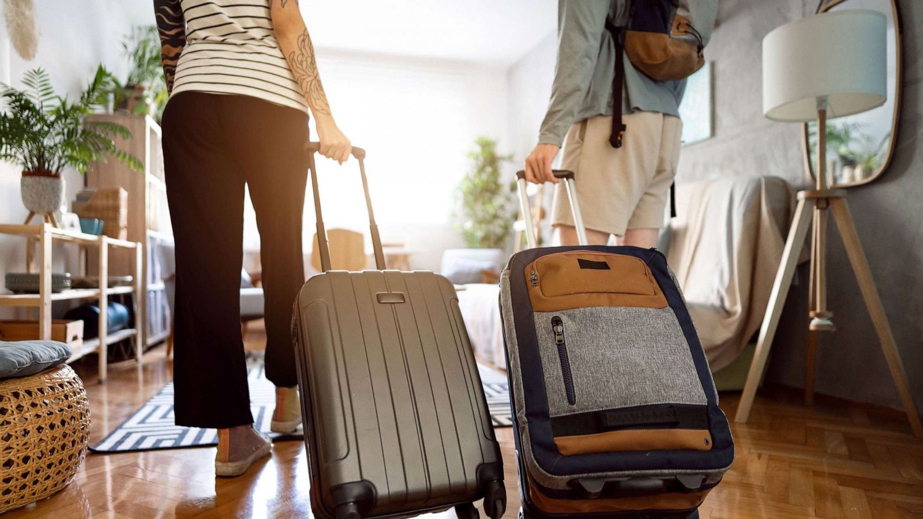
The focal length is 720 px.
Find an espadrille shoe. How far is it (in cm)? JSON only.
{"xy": [240, 450], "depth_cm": 189.6}
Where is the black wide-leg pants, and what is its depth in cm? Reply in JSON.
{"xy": [215, 242], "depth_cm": 181.0}
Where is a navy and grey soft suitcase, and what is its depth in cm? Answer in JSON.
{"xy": [608, 383], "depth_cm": 139.2}
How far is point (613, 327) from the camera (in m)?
1.46
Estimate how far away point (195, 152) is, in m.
1.78
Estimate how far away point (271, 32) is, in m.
1.83
